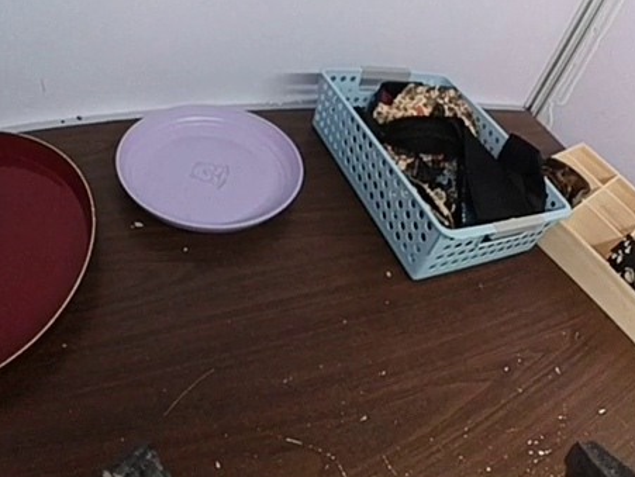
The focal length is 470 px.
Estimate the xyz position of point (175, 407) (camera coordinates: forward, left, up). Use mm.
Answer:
(331, 109, -126)

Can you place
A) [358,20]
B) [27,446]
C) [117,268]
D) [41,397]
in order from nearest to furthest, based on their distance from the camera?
[27,446], [41,397], [117,268], [358,20]

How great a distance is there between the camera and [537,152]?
1.705ft

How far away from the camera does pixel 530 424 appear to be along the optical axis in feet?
1.26

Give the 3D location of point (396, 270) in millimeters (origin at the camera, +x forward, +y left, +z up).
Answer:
(477, -80, -33)

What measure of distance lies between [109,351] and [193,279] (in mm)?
102

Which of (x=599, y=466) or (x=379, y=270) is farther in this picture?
(x=379, y=270)

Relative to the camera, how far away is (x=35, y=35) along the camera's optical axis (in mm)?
437

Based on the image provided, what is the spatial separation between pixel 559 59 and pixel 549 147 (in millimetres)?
204

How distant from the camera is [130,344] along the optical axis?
355mm

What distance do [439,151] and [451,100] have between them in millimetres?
89

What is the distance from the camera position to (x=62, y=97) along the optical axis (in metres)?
0.51

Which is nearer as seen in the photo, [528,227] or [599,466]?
[599,466]

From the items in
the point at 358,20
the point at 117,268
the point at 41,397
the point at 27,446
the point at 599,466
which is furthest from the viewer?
the point at 358,20

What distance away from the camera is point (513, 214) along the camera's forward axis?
0.50 metres

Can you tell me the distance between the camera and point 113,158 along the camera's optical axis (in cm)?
48.8

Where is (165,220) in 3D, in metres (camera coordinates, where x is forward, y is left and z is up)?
(0.423, 0.141, 0.017)

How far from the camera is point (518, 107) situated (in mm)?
885

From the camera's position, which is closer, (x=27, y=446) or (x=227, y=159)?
(x=27, y=446)

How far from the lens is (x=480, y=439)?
36.7 cm

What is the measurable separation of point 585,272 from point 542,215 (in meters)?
0.12

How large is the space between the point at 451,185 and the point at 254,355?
0.31 metres

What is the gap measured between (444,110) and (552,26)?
0.38 meters
